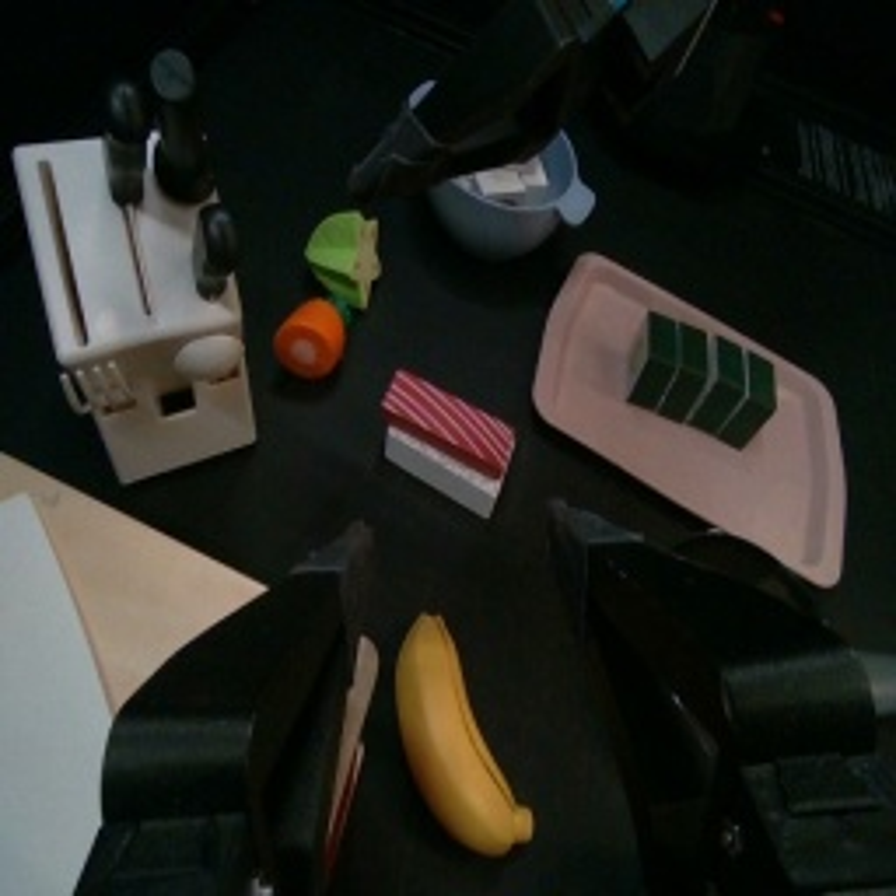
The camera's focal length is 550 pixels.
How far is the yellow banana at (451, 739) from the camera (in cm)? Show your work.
Real span ≈ 3.4 cm
Opposite edges: (408, 759), (478, 727)
Span in pixels = √((478 − 408)² + (759 − 727)²) = 77 px
Depth = focal length × real span ÷ span in pixels = 550 × 3.4 ÷ 77 = 24.3 cm
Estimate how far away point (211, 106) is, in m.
0.464
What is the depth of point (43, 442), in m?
0.306
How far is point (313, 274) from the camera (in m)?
0.400
